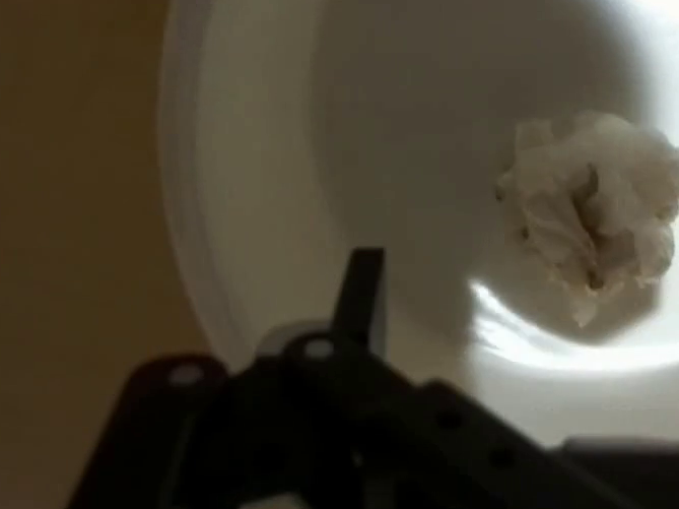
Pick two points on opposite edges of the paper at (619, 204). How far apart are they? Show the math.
Real span ≈ 5.6 cm
Edges: (561, 117), (665, 272)
Span in pixels = √((665 - 561)² + (272 - 117)²) = 187 px
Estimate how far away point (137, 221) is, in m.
0.234
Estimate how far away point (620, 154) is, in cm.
20.0
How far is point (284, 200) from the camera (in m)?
0.219
